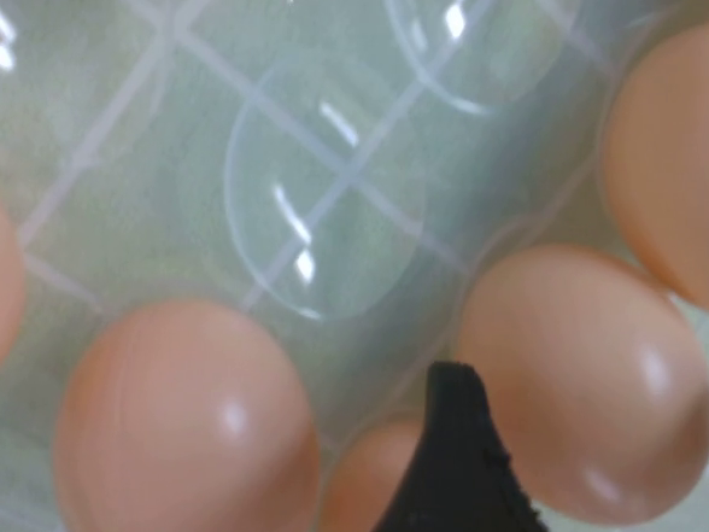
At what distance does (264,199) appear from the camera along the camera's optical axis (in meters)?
0.128

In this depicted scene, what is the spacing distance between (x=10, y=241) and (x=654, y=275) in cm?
10.1

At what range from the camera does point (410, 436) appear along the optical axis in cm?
13.1

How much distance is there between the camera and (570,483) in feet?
0.383

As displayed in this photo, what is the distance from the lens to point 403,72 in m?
0.126

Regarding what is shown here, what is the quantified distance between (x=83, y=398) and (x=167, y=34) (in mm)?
57

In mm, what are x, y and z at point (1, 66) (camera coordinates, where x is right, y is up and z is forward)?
(-54, 30, 113)

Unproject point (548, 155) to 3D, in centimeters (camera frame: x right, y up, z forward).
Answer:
(3.6, 2.1, 13.6)

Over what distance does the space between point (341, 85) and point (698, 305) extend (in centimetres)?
7.1

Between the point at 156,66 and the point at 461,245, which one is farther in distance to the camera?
the point at 461,245

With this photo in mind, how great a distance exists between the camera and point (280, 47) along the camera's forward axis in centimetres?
12.1

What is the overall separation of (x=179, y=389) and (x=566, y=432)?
0.059 meters

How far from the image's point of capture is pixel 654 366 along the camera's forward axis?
0.113 m

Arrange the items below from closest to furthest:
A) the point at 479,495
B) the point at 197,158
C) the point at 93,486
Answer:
the point at 479,495, the point at 93,486, the point at 197,158

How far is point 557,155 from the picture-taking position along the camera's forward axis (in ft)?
0.447

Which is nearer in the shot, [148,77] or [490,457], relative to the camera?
[490,457]

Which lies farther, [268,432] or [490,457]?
[268,432]

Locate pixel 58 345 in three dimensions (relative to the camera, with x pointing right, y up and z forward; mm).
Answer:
(-51, -14, 128)

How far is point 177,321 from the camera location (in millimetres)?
109

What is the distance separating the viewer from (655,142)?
11.7 centimetres

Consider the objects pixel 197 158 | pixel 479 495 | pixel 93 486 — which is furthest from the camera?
pixel 197 158

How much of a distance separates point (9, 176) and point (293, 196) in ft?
0.149

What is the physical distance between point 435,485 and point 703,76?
0.079 metres
